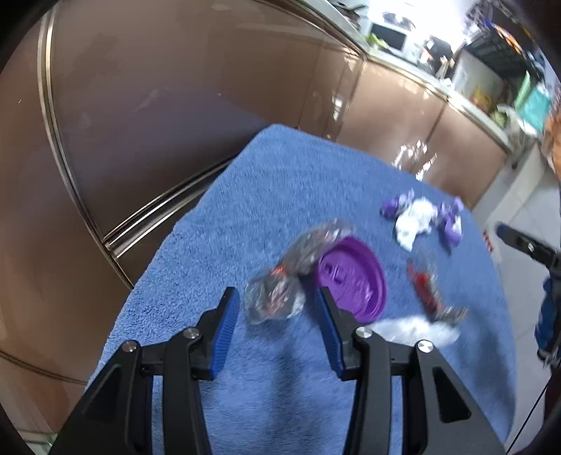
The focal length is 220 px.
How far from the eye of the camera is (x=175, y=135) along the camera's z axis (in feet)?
0.797

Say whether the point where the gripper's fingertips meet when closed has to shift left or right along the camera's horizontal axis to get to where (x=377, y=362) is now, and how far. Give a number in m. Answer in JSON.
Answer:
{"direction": "right", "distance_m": 0.035}

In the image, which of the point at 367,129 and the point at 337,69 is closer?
the point at 337,69

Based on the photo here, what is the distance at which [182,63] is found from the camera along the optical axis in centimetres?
17.4

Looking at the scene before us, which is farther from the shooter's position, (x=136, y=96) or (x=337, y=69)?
(x=337, y=69)

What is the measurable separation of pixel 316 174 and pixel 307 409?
317 mm

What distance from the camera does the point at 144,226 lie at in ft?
0.924

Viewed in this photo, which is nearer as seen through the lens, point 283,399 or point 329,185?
point 283,399

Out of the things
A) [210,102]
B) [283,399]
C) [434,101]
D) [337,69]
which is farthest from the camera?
[434,101]

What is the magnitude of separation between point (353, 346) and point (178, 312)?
14.8 cm

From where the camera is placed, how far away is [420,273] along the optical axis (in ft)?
0.736

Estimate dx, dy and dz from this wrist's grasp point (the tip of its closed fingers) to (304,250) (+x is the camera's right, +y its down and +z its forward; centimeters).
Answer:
(2.3, -2.2, 5.2)

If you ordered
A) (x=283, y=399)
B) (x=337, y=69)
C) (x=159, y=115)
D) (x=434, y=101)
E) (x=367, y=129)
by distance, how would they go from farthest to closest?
(x=367, y=129) > (x=434, y=101) > (x=337, y=69) > (x=159, y=115) > (x=283, y=399)

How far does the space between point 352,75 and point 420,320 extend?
972 millimetres

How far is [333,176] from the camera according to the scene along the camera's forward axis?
343 mm

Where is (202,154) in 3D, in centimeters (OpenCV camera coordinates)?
(-11.9, -13.1, 31.5)

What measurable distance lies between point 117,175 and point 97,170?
30mm

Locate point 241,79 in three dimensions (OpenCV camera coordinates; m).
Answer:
(-0.056, -0.250, 0.275)

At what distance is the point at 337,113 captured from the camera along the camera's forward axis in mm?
830

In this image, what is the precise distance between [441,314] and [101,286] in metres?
0.466

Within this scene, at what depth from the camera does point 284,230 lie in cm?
24.6

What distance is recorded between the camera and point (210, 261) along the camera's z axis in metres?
0.201

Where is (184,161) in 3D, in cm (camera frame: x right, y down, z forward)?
(-13.8, -11.1, 28.7)

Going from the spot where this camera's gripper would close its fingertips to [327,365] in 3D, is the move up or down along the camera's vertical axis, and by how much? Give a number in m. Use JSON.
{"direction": "down", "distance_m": 0.076}

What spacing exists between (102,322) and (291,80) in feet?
2.039

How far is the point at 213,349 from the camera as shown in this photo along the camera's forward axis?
0.233 ft

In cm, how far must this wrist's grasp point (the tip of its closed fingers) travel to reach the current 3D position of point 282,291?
3.7
